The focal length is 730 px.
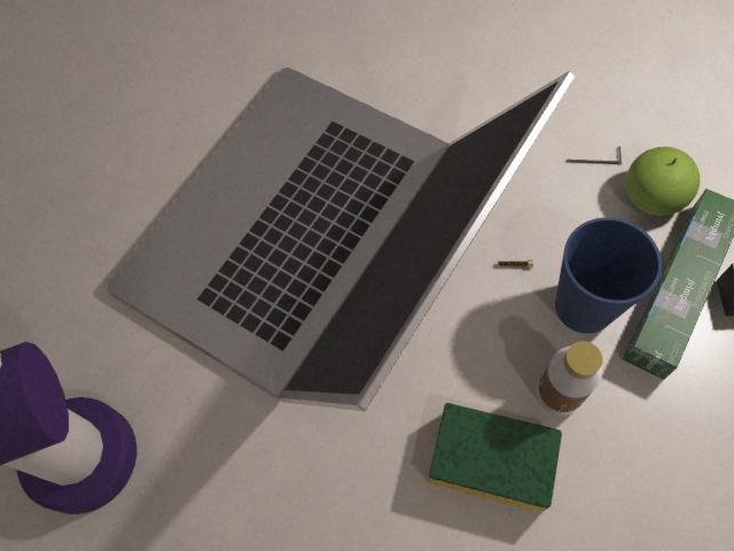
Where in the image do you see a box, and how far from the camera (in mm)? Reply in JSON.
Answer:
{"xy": [685, 285], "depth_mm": 723}

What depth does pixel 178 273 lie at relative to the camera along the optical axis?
78.5 centimetres

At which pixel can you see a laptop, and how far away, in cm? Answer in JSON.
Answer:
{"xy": [322, 237], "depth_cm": 79.5}

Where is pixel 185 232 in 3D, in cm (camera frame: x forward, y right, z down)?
(80.5, -20.1, -4.7)

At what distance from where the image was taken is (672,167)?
2.452 feet

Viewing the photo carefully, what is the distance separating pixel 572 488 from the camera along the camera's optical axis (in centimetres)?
68.6

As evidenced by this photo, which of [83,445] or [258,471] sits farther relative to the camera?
[258,471]

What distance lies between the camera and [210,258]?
79.0 cm

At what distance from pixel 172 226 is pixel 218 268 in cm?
7.6

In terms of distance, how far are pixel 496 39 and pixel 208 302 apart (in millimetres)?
481

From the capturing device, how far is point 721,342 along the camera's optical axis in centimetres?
73.8

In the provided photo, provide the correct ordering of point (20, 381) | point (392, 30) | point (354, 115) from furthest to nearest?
point (392, 30) > point (354, 115) > point (20, 381)

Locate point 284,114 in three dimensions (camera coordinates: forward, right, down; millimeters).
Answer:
(866, -97, -191)

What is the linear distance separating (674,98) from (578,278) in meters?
0.27

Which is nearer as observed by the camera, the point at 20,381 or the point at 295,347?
the point at 20,381

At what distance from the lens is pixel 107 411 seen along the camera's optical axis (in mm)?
701

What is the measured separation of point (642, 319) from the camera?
2.403 ft

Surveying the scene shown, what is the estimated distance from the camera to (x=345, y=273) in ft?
2.54

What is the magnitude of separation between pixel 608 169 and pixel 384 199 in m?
0.26

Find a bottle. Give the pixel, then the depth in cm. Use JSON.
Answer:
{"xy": [570, 378], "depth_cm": 63.4}
